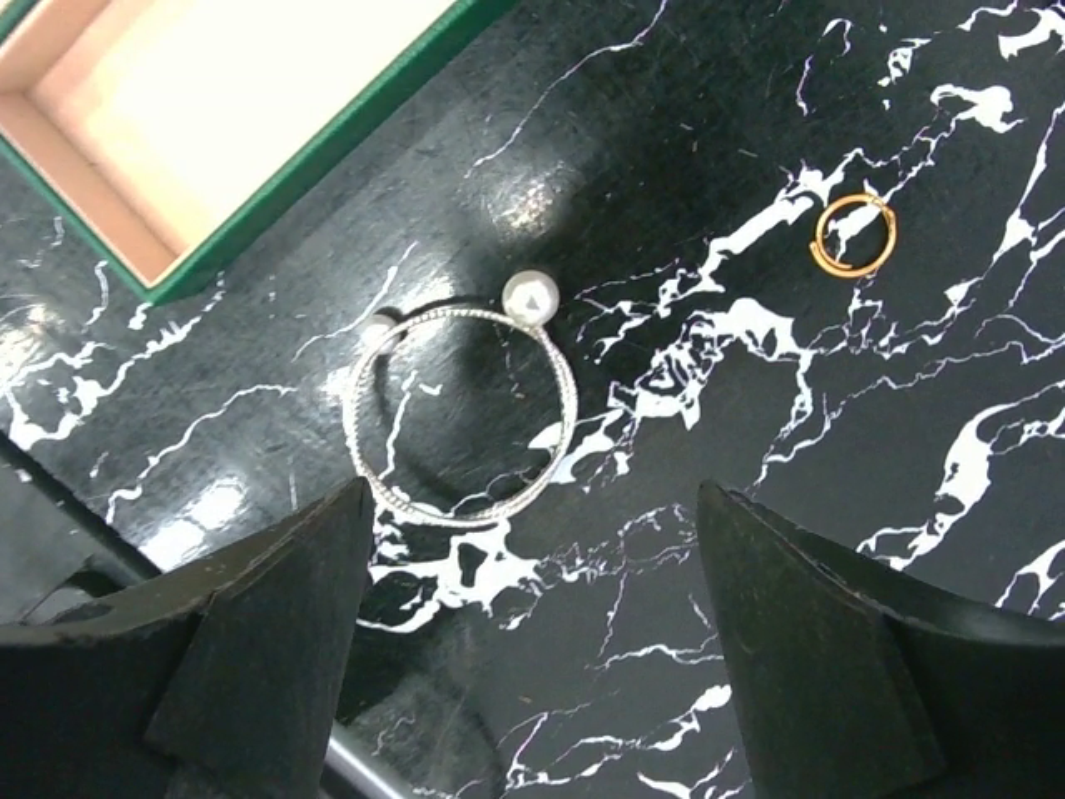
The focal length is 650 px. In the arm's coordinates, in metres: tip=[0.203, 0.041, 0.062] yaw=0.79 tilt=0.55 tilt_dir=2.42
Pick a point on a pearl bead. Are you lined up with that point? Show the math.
Pearl bead: at (530, 292)
Spot straight below the gripper: (539, 414)
Error right in the picture ≈ -0.002 m
Error up in the picture ≈ 0.039 m
Picture right, in the arm's axes = (cos(yaw), sin(yaw)) = (cos(0.79), sin(0.79)) = (0.704, 0.710)
Picture up, in the arm's axes = (-sin(yaw), cos(yaw)) = (-0.710, 0.704)
Move = error right · picture right + error up · picture up = -0.002 · (0.704, 0.710) + 0.039 · (-0.710, 0.704) = (-0.029, 0.026) m
Goal = tip + move = (0.203, 0.041) + (-0.029, 0.026) = (0.174, 0.067) m
Length of the move = √((-0.029)² + 0.026²) = 0.039 m
Lined up (within 0.02 m)? 0.039 ≥ 0.02, so no
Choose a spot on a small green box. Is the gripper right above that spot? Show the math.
Small green box: at (172, 124)
Spot straight below the gripper: (539, 414)
Error right in the picture ≈ -0.098 m
Error up in the picture ≈ 0.083 m
Picture right, in the arm's axes = (cos(yaw), sin(yaw)) = (cos(0.79), sin(0.79)) = (0.704, 0.710)
Picture up, in the arm's axes = (-sin(yaw), cos(yaw)) = (-0.710, 0.704)
Move = error right · picture right + error up · picture up = -0.098 · (0.704, 0.710) + 0.083 · (-0.710, 0.704) = (-0.128, -0.011) m
Goal = tip + move = (0.203, 0.041) + (-0.128, -0.011) = (0.075, 0.030) m
Length of the move = √((-0.128)² + (-0.011)²) = 0.128 m
Lined up (within 0.02 m)? 0.128 ≥ 0.02, so no
